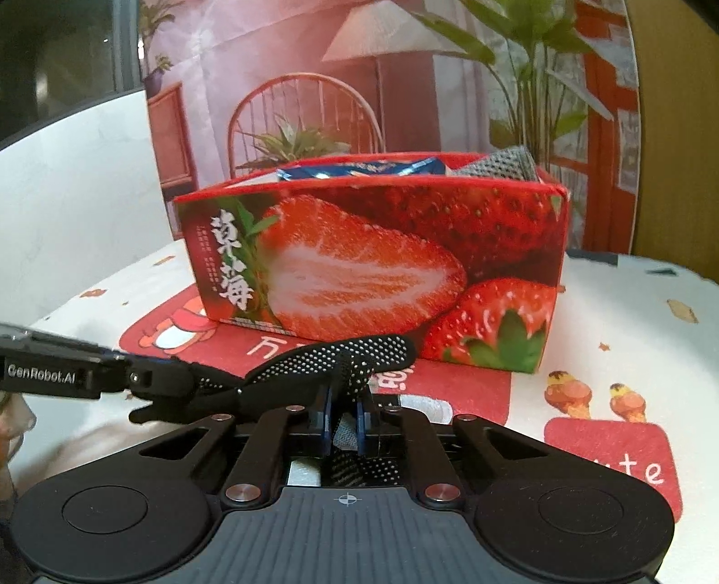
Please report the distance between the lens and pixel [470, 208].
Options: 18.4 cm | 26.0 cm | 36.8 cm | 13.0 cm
18.4 cm
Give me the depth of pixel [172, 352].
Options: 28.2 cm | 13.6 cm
28.2 cm
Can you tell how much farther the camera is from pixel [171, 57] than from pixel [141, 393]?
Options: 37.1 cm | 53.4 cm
53.4 cm
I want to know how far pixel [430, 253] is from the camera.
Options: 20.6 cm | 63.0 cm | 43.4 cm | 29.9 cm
20.6 cm
